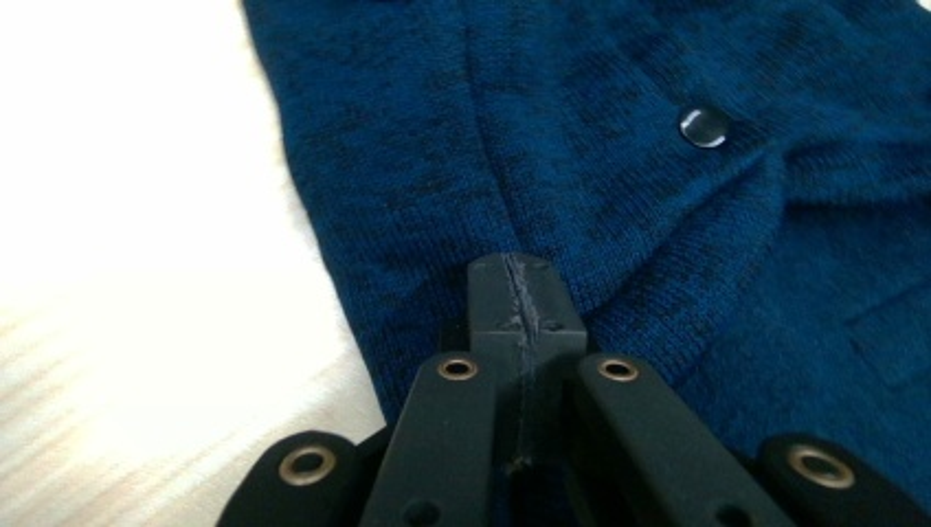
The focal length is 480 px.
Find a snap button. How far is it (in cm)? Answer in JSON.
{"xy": [705, 130], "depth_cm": 11.3}
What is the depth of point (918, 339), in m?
0.10
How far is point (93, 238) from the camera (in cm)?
11.7
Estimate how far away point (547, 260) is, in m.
0.10
